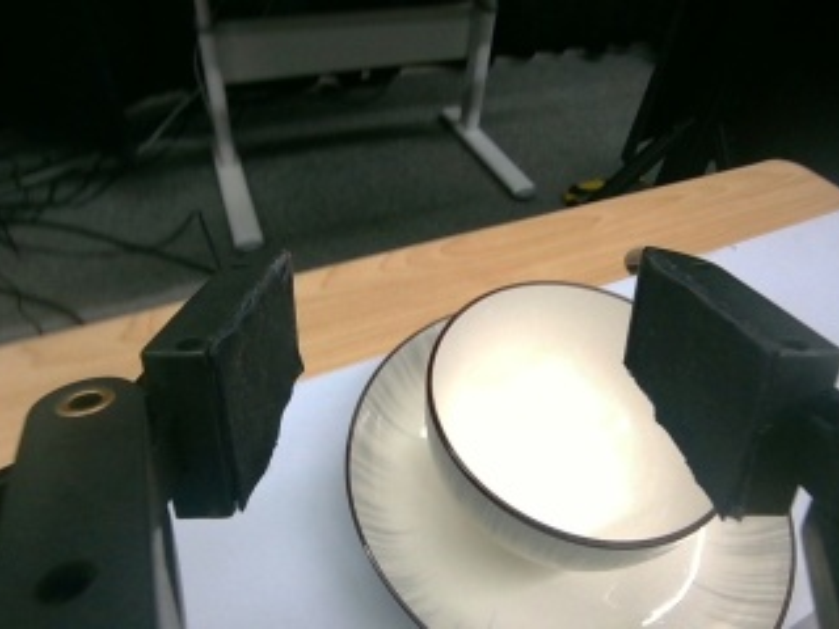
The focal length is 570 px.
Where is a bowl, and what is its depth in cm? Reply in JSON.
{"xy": [567, 478], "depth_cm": 25.7}
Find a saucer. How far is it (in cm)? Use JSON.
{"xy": [460, 583], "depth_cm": 22.0}
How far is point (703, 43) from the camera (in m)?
1.17
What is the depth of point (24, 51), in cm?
123.1
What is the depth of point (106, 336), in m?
0.33
